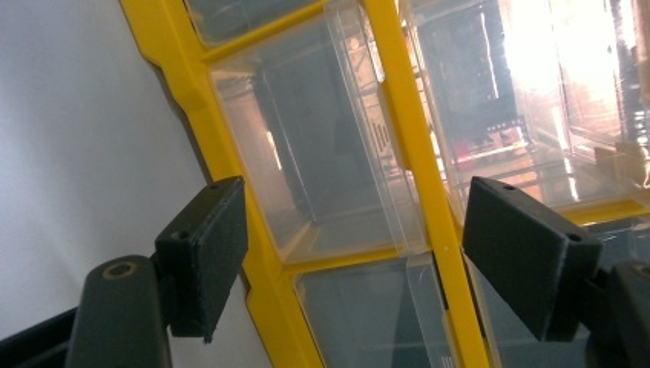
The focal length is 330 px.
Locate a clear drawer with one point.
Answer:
(322, 144)

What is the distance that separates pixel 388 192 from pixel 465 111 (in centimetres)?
5.0

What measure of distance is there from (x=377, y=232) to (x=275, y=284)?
63 millimetres

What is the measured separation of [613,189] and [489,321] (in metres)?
0.083

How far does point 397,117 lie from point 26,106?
5.41 inches

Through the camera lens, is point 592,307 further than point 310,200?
No

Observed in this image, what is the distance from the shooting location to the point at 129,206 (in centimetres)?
13.7

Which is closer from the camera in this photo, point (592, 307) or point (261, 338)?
point (592, 307)

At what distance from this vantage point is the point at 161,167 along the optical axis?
158 millimetres

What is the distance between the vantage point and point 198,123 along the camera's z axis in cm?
16.8

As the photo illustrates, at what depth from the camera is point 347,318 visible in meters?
0.192

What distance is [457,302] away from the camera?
0.537 feet

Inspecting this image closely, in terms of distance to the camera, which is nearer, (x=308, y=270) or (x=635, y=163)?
(x=635, y=163)

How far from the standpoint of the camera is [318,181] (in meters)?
0.174

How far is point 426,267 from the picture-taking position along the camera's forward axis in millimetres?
161

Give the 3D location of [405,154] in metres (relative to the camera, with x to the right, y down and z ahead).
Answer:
(0.037, -0.013, 0.152)

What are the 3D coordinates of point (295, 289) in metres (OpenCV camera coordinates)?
(-0.017, 0.061, 0.193)

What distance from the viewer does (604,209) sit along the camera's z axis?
5.53 inches
